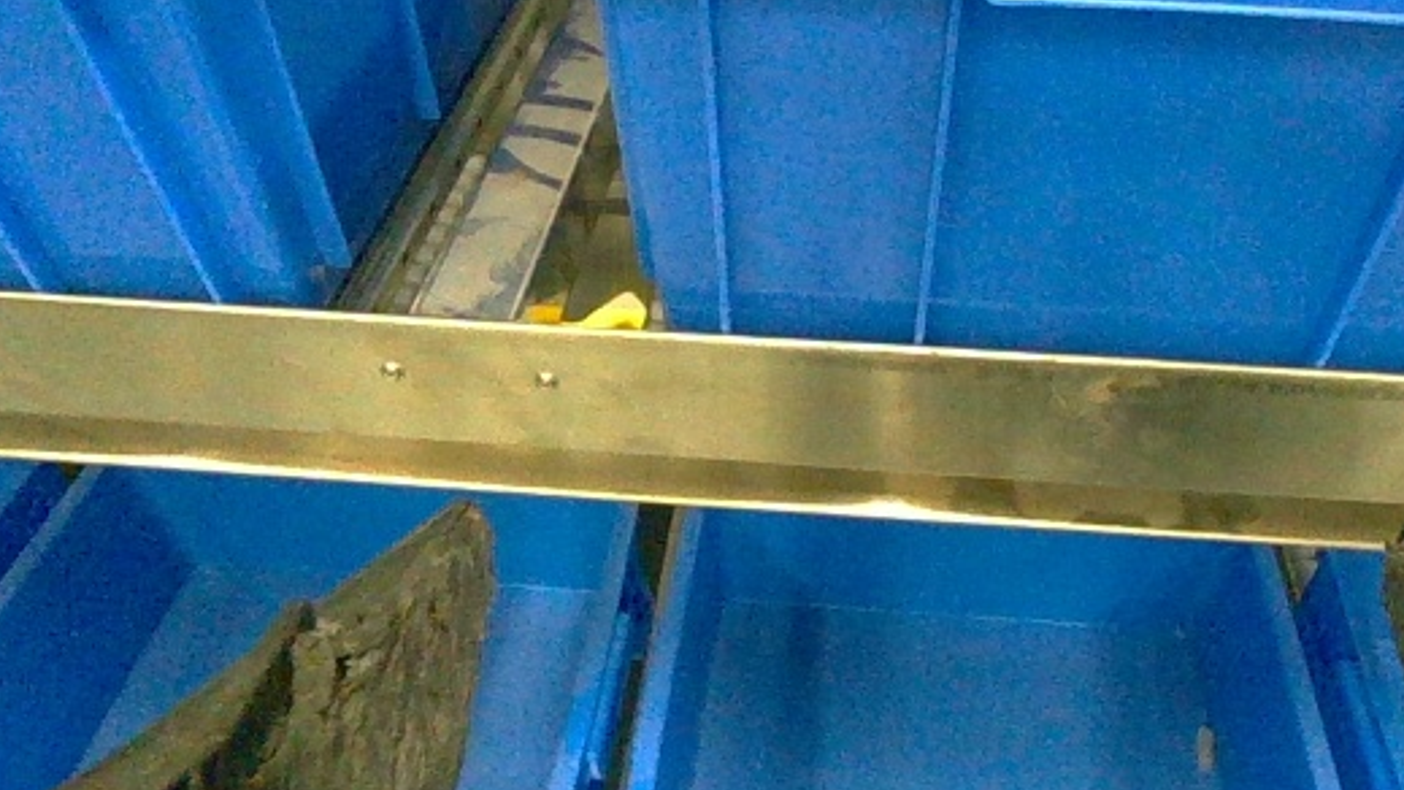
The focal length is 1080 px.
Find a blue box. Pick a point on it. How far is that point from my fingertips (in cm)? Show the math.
Where the fingertips would meet: at (921, 535), depth ~ 10.2 cm
Blue box: at (915, 731), depth ~ 84.3 cm
Forward = object depth - fingertip depth = 84.3 - 10.2 = 74.1 cm
Right of the fingertips ~ 6.1 cm
Down from the fingertips ~ 31.0 cm
Total distance = sqrt(forward**2 + right**2 + down**2) = sqrt(74.1**2 + 6.1**2 + 31.0**2) = 80.6 cm
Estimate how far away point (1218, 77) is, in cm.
29.6
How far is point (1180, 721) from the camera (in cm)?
84.4
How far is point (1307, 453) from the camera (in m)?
0.347
